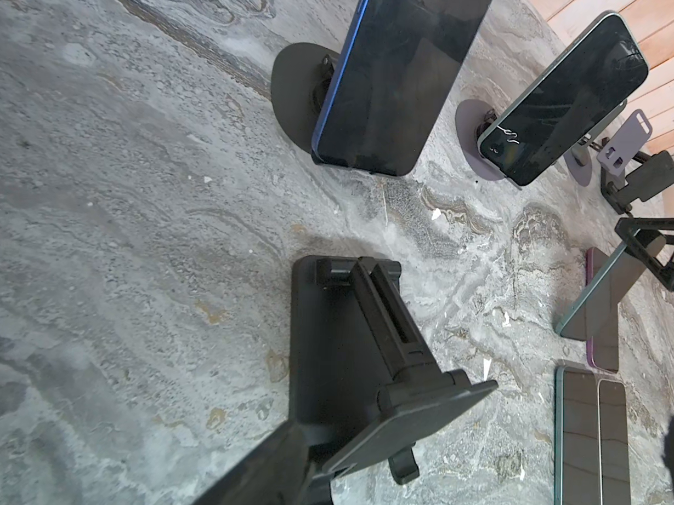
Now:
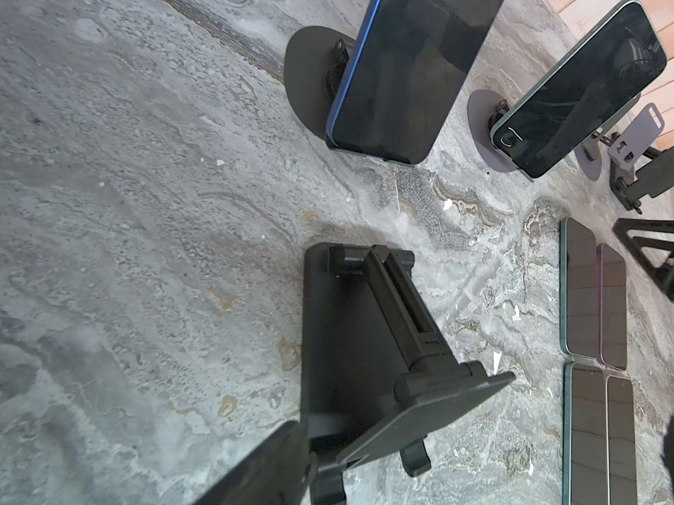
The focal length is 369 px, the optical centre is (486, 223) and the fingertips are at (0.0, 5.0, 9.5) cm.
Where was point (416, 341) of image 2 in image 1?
[400, 351]
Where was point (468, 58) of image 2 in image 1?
[453, 68]
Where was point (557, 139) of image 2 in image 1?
[550, 144]
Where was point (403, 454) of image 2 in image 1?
[392, 462]
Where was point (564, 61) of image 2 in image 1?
[551, 68]
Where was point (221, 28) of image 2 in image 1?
[208, 48]
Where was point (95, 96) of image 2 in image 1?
[83, 118]
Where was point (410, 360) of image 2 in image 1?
[394, 370]
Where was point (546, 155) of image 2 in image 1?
[539, 160]
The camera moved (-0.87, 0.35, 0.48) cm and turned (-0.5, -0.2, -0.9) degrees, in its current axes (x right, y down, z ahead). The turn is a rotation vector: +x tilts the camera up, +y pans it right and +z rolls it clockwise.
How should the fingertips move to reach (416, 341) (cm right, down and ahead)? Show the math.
In image 1: (400, 351)
Lens distortion: small
Without the rotation = (400, 351) rotated by (0.5, 0.2, 0.9) degrees = (400, 346)
Disparity in x = 400 - 416 = -16 px
Pixels from centre = 400 - 486 = -86 px
Depth = (focal length * move right - pixels from centre * move ahead) / disparity = (369 * (-0.87) - (-86) * 0.48) / (-16) = (-321.03 - (-41.28)) / (-16) = -279.75 / (-16) = 17.5 cm
Right of the camera ≈ -3.3 cm
Down from the camera ≈ 5.2 cm
From the fingertips = (right, down, depth) - fingertips = (-3.3, 5.2, 17.5) - (0.0, 5.0, 9.5) = (-3.3, 0.2, 8.0) cm
Between the fingers? no
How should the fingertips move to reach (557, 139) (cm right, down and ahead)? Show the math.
In image 1: (550, 144)
Lens distortion: small
Without the rotation = (550, 144) rotated by (0.5, 0.2, 0.9) degrees = (553, 142)
Disparity in x = 553 - 557 = -4 px, too small to triangulate
Depth ≈ 31.1 cm
Right of the camera ≈ 6.0 cm
Down from the camera ≈ -6.6 cm
From the fingertips = (right, down, depth) - fingertips = (6.0, -6.6, 31.1) - (0.0, 5.0, 9.5) = (6.0, -11.6, 21.6) cm
Between the fingers? no
